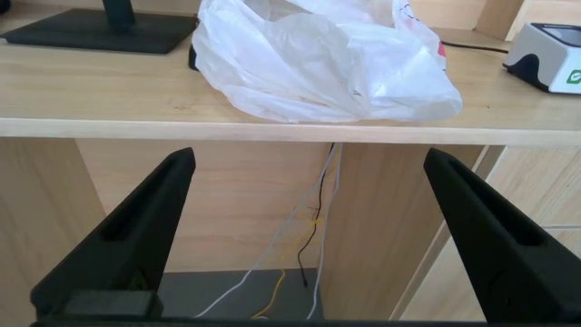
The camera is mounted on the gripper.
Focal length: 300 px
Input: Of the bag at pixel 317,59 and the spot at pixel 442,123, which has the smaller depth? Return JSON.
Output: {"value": "bag at pixel 317,59"}
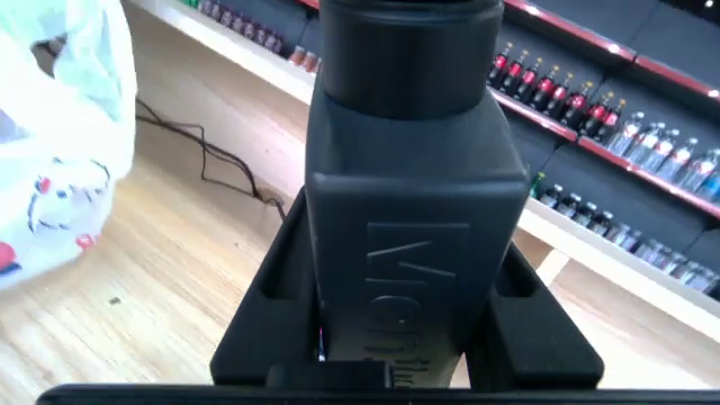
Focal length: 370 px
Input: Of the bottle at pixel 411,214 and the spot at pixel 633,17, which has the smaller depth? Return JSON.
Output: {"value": "bottle at pixel 411,214"}
